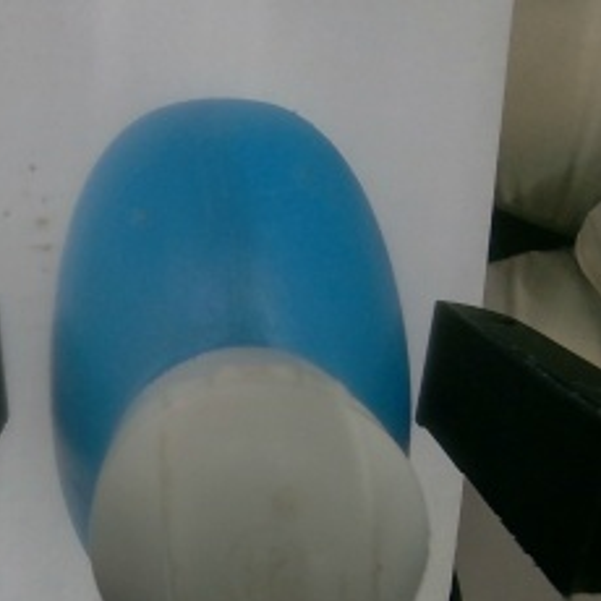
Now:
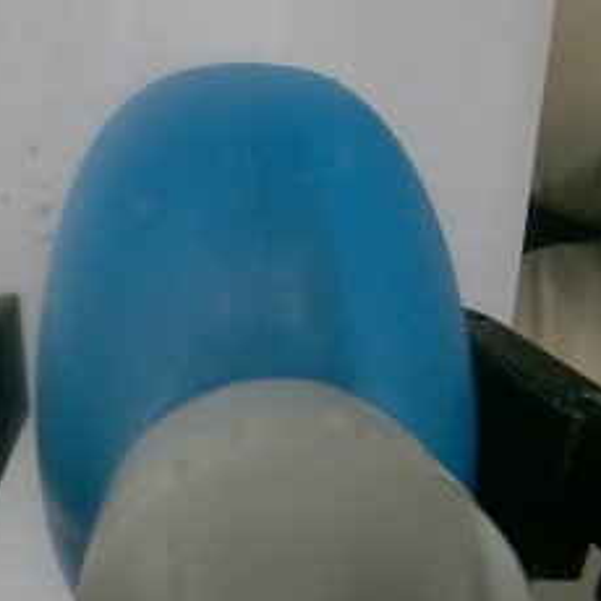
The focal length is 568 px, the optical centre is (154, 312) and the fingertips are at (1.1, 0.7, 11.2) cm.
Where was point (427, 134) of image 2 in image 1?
[395, 151]
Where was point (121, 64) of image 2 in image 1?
[113, 90]
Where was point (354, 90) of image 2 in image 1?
[311, 121]
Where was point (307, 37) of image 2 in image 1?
[281, 69]
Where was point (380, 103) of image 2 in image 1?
[338, 129]
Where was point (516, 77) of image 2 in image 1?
[475, 97]
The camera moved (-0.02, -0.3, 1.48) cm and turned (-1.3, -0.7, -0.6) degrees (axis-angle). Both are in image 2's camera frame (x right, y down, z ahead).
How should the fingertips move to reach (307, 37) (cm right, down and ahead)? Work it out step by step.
In image 1: (281, 69)
Lens distortion: small, but the parallax is too slight for a reliable depth
Estimated depth ≈ 20.2 cm
Right of the camera = (x − centre x) × depth ÷ focal length = (307 − 154) × 20.2 ÷ 568 = 5.4 cm
Down from the camera = (y − centre y) × depth ÷ focal length = (37 − 312) × 20.2 ÷ 568 = -9.8 cm
Offset = (right, down, depth) − fingertips = (5.4, -9.8, 20.2) − (1.1, 0.7, 11.2) = (4.3, -10.5, 9.0) cm
Between the fingers? no
